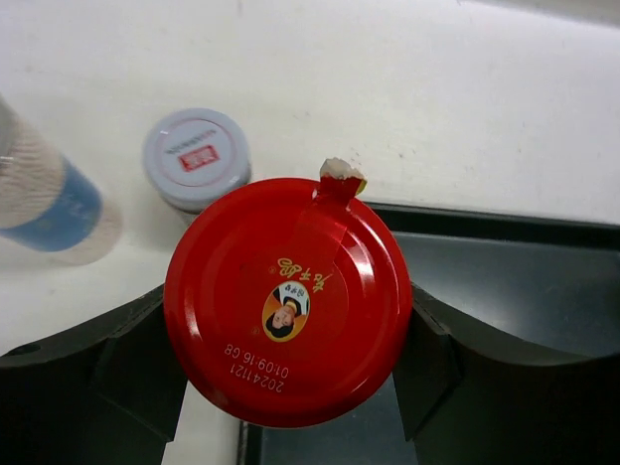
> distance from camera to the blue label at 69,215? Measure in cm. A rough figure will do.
It's 23 cm away.
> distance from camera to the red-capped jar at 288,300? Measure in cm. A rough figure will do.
It's 10 cm away.
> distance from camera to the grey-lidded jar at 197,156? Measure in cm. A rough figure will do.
It's 22 cm away.
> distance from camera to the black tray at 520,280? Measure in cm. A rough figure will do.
It's 32 cm away.
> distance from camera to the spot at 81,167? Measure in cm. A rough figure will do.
It's 31 cm away.
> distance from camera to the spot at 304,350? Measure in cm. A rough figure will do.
It's 10 cm away.
